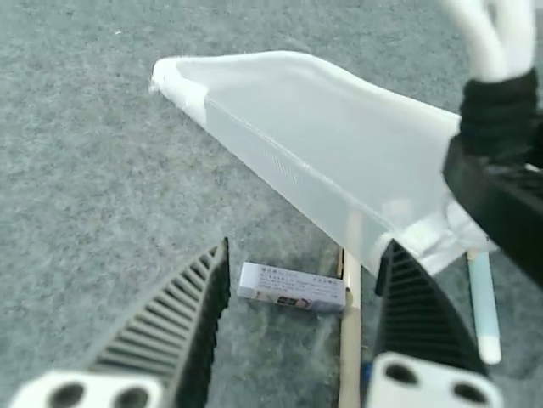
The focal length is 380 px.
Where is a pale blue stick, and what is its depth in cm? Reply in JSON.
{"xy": [483, 297], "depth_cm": 22.1}
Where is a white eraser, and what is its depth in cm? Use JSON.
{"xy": [291, 287], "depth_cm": 20.4}
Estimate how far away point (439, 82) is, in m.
0.306
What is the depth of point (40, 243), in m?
0.212
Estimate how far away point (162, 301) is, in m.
0.097
